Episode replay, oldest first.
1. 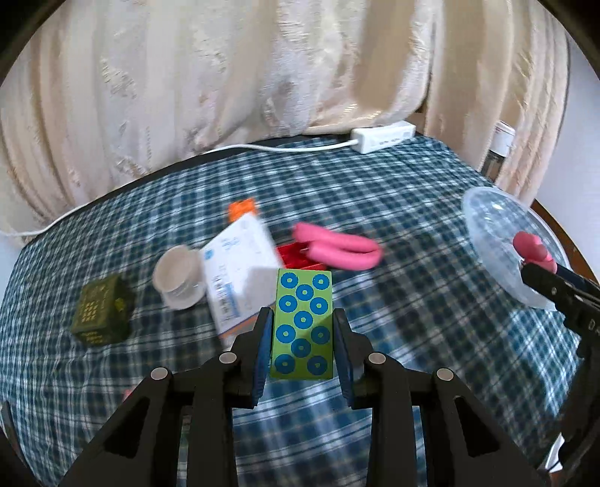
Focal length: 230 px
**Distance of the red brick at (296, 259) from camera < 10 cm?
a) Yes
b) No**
b) No

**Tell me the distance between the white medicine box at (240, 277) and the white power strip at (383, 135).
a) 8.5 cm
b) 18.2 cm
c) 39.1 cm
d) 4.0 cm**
c) 39.1 cm

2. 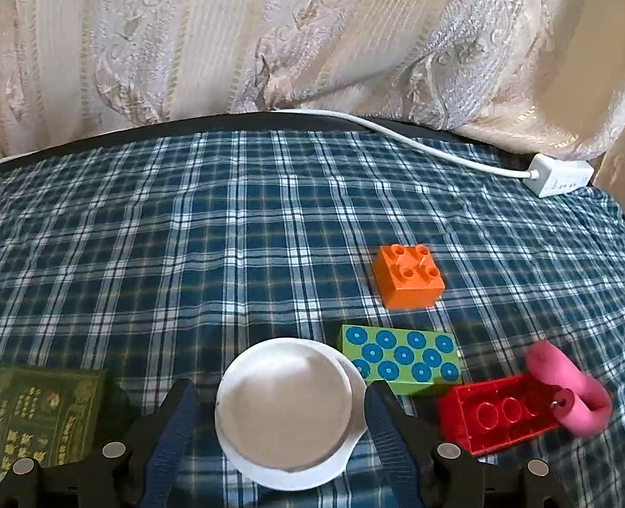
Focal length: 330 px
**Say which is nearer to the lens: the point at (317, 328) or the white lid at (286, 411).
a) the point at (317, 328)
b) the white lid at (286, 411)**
b) the white lid at (286, 411)

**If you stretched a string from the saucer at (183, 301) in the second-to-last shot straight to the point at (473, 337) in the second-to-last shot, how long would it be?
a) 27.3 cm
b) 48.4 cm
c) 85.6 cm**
a) 27.3 cm

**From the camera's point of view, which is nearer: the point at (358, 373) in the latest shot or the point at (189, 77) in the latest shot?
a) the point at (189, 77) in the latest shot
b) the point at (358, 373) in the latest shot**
b) the point at (358, 373) in the latest shot

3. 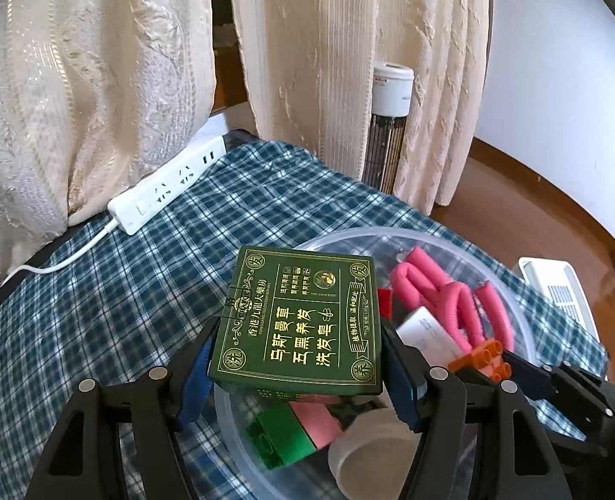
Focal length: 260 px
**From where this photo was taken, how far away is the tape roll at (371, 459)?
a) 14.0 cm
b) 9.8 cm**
b) 9.8 cm

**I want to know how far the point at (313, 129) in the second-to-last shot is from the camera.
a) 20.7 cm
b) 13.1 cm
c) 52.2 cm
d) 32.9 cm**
d) 32.9 cm

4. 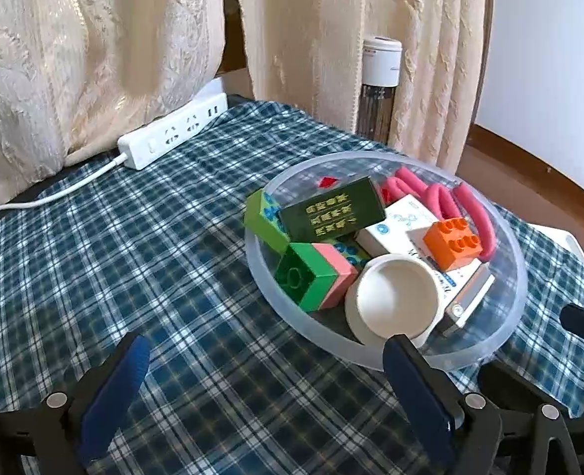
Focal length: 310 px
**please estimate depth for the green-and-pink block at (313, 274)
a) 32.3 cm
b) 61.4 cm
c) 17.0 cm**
c) 17.0 cm

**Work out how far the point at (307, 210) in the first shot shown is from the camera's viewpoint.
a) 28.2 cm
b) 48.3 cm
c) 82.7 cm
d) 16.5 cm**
a) 28.2 cm

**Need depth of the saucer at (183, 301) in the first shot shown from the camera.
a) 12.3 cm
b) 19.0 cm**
b) 19.0 cm

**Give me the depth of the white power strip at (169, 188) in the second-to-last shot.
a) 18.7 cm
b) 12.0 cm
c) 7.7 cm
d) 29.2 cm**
d) 29.2 cm

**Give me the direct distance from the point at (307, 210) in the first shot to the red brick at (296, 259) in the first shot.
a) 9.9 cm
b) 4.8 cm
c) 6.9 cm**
a) 9.9 cm

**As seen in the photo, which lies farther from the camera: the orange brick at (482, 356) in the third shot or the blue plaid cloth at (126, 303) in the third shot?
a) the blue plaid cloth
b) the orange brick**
a) the blue plaid cloth

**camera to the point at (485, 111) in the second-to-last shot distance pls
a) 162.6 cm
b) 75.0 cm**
a) 162.6 cm

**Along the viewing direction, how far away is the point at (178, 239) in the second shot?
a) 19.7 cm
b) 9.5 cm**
a) 19.7 cm

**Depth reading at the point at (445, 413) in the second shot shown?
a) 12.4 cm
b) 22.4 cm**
a) 12.4 cm

